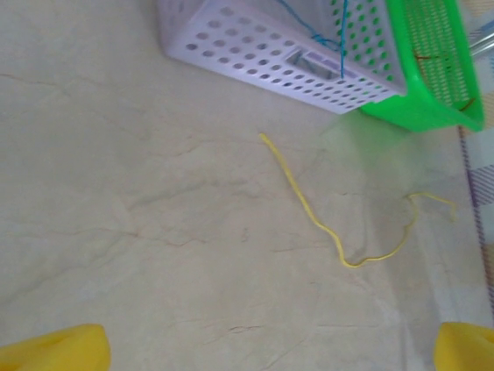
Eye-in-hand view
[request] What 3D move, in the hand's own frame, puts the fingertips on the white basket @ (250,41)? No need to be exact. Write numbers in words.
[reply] thirteen millimetres to the left, seventy-four millimetres up, two hundred thirteen millimetres forward
